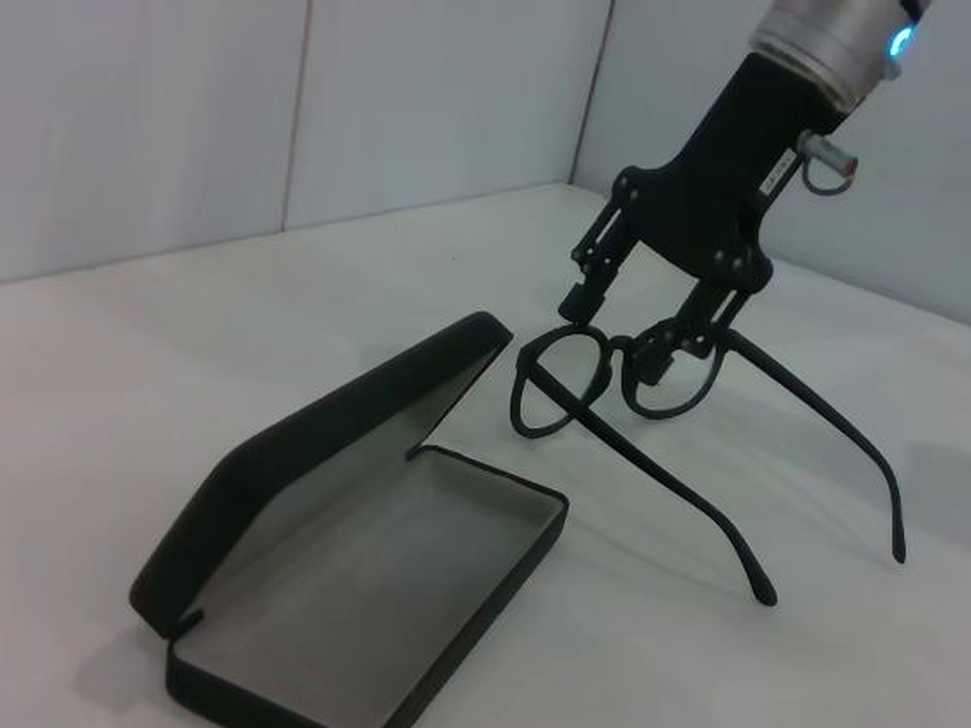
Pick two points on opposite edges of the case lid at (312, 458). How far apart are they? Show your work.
True span ≈ 15.0 cm
Opposite edges: (131, 601), (491, 317)
Span in pixels = √((491 - 131)² + (601 - 317)²) = 459 px
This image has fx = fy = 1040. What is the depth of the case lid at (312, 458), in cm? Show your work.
Distance = focal length · true span / span in pixels = 1040 · 15.0 / 459 = 34.0 cm
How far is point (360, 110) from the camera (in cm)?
66.5
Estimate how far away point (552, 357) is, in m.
0.581
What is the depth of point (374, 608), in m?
0.327
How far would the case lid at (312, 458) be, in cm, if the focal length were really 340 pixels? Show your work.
Distance = focal length · true span / span in pixels = 340 · 15.0 / 459 = 11.1 cm
